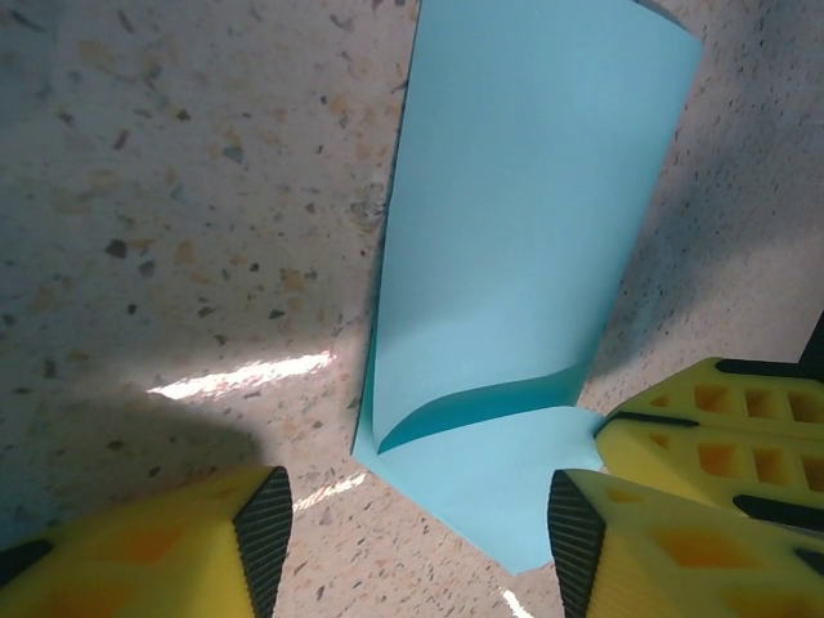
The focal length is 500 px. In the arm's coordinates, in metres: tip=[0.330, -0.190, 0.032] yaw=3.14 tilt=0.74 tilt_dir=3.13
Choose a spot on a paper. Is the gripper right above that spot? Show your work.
Paper: at (545, 103)
Spot straight below the gripper: (352, 434)
Error right in the picture ≈ 0.055 m
Error up in the picture ≈ 0.062 m
Picture right, in the arm's axes = (cos(yaw), sin(yaw)) = (cos(3.14), sin(3.14)) = (-1.000, 0.002)
Picture up, in the arm's axes = (-sin(yaw), cos(yaw)) = (-0.002, -1.000)
Move = error right × picture right + error up × picture up = 0.055 × (-1.000, 0.002) + 0.062 × (-0.002, -1.000) = (-0.055, -0.062) m
Goal = tip + move = (0.330, -0.190) + (-0.055, -0.062) = (0.275, -0.252) m
Length of the move = √((-0.055)² + (-0.062)²) = 0.083 m
Lined up (within 0.02 m)? 0.083 ≥ 0.02, so no
